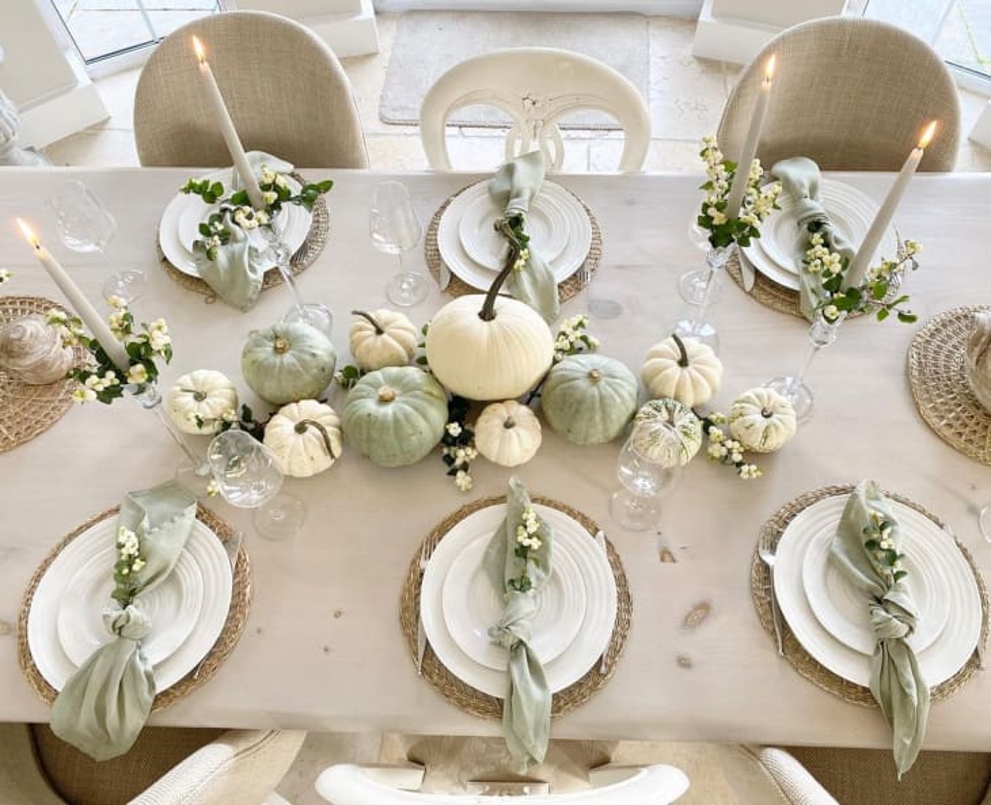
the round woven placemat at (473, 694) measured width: 34 cm.
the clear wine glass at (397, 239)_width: 9 cm.
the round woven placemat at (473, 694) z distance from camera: 149 cm.
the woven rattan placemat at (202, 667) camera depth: 152 cm.
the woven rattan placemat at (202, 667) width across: 35 cm.
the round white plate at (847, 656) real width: 28 cm.
